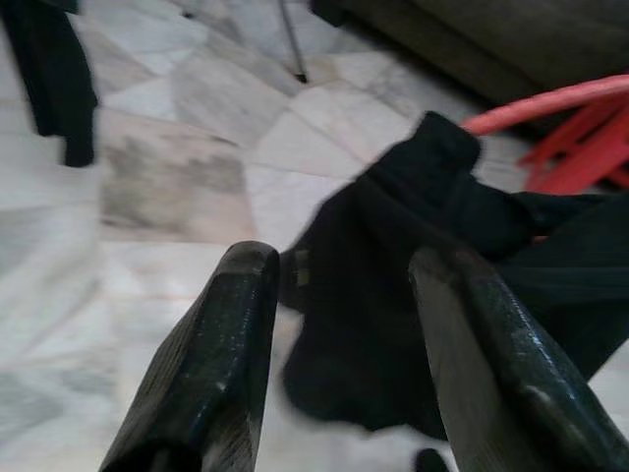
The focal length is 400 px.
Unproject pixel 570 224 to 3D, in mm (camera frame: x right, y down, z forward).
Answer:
(115, -6, 181)

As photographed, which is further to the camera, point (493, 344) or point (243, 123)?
point (243, 123)

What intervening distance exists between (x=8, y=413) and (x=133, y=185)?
0.460m

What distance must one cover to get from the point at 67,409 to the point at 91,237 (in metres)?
0.323

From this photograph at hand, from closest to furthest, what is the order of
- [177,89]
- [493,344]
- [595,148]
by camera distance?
[493,344]
[595,148]
[177,89]

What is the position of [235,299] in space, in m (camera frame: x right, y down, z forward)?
(-0.014, 0.010, 0.066)

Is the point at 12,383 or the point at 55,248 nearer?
the point at 12,383

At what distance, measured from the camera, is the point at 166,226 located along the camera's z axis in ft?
2.709

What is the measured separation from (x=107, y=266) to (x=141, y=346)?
17.9 cm

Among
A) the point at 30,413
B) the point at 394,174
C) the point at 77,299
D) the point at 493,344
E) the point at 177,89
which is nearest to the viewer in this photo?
the point at 493,344

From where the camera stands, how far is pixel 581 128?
1.029 meters

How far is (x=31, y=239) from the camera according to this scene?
2.533 ft

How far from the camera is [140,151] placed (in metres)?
0.896

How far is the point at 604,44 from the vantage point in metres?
0.931

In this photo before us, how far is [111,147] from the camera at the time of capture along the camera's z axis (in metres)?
0.885

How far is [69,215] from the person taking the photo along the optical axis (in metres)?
0.805

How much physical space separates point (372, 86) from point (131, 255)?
83.8cm

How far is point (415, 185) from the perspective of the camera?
0.529ft

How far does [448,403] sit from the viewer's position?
0.252 ft

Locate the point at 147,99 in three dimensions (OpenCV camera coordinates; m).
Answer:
(-0.420, -0.336, 0.972)

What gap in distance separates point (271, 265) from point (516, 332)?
48mm

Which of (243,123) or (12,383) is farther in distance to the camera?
(243,123)

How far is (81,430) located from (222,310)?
2.355 feet
